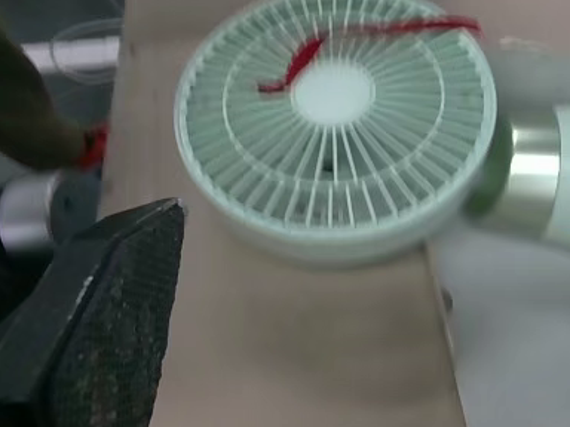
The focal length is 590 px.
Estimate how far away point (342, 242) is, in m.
0.22
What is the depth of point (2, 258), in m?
0.34
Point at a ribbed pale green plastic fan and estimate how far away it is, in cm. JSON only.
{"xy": [336, 171], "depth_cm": 23.7}
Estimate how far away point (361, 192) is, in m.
0.23
